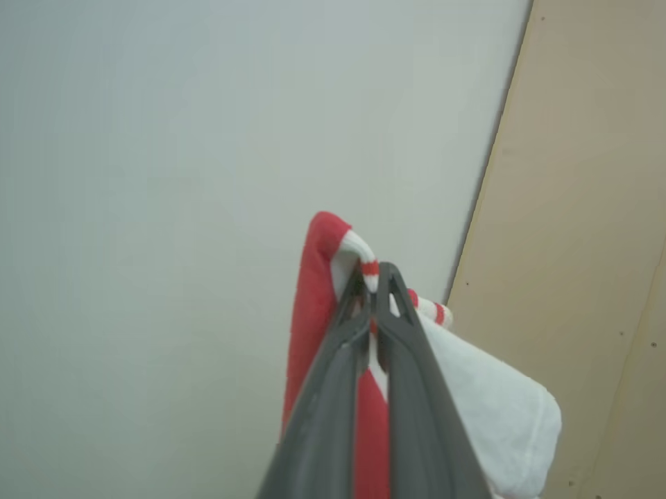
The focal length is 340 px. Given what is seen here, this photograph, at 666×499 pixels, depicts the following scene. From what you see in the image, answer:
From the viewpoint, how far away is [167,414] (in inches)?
20.50

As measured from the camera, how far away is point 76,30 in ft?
1.170

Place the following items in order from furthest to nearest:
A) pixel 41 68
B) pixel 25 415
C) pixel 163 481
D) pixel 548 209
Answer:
pixel 548 209 > pixel 163 481 > pixel 25 415 > pixel 41 68

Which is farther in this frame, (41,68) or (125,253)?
(125,253)

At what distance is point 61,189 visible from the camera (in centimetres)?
37.8

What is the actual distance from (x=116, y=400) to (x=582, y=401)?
2.418 feet

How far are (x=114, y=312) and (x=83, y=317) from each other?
0.033 m

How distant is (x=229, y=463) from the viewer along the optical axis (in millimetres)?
636

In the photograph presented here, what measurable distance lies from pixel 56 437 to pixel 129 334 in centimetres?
14.3

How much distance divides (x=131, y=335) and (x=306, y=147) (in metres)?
0.381

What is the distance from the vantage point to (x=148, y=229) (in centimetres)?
45.2

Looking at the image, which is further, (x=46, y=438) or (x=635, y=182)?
(x=635, y=182)

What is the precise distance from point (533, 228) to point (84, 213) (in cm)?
73.0

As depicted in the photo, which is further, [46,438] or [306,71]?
[306,71]

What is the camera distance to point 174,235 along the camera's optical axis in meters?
0.479

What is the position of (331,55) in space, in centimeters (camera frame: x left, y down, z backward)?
(0.1, -31.0, -54.4)

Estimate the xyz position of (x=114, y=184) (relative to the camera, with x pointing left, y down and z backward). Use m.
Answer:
(0.253, -0.076, -0.414)

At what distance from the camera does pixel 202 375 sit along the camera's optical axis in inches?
21.90

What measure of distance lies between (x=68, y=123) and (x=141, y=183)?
9.1 centimetres

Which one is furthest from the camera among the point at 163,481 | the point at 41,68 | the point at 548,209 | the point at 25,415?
the point at 548,209

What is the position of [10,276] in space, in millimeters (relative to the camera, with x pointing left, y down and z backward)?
(328, 28, -359)

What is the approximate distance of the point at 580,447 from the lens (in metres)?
0.508

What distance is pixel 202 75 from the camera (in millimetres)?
458
